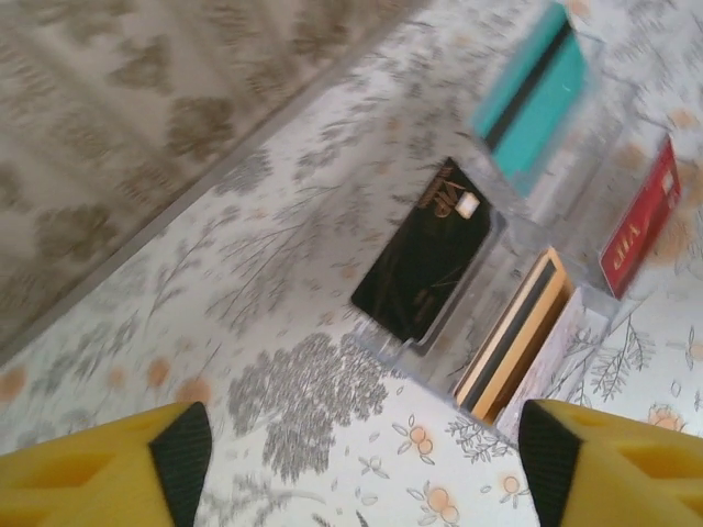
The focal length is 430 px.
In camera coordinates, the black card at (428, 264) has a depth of 20cm.
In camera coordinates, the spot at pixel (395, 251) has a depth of 20cm.
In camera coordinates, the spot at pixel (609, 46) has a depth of 33cm.
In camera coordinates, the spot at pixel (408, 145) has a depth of 34cm.
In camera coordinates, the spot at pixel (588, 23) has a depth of 34cm.
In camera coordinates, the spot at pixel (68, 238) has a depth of 37cm.
